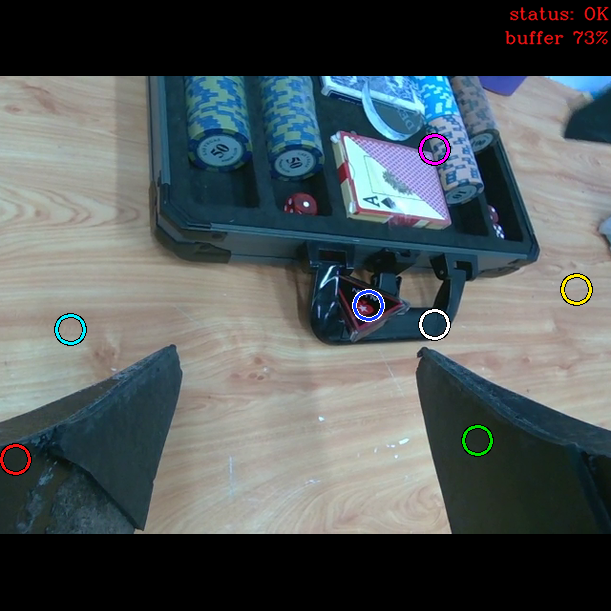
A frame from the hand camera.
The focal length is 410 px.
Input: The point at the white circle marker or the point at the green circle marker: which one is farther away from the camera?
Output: point at the white circle marker
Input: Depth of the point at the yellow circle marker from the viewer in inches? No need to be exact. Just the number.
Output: 19
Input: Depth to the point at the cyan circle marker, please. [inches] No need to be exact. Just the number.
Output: 9
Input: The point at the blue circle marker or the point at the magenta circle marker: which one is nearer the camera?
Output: point at the blue circle marker
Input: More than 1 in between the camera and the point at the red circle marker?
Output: Yes.
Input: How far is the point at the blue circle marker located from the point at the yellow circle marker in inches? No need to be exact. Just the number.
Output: 13
